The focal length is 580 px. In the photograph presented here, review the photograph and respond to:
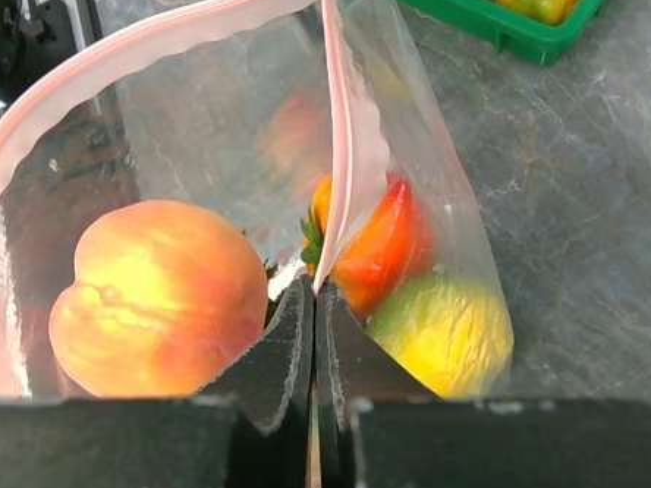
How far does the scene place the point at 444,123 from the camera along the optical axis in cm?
43.0

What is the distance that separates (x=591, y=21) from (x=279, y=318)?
1.350ft

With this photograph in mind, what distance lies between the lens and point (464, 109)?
0.433 m

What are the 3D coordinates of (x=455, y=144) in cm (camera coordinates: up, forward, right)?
(7.5, 42.7, 9.7)

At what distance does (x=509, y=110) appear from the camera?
423 mm

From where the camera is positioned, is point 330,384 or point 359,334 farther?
point 359,334

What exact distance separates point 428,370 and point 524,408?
0.713 ft

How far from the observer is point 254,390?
8.3 centimetres

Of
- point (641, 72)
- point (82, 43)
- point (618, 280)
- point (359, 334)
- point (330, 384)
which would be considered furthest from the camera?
point (82, 43)

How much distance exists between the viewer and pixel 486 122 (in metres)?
0.426

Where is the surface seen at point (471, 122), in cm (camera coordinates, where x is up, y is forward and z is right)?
(9.2, 42.9, 11.0)

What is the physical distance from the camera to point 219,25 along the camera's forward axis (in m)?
0.172

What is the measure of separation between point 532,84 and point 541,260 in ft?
0.439

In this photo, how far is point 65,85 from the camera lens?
0.564 feet

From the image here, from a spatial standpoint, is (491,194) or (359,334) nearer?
(359,334)

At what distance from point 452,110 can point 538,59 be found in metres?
0.072

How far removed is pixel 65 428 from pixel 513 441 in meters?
0.026

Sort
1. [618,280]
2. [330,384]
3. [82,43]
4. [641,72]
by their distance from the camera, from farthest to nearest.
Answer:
1. [82,43]
2. [641,72]
3. [618,280]
4. [330,384]

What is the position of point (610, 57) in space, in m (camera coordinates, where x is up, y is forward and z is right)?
(0.137, 0.412, 0.209)

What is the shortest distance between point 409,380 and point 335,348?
0.056 feet

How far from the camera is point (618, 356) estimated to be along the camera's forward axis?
37.0 centimetres

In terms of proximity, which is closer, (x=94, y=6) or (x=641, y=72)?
(x=641, y=72)

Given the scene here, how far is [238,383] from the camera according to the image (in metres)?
0.086
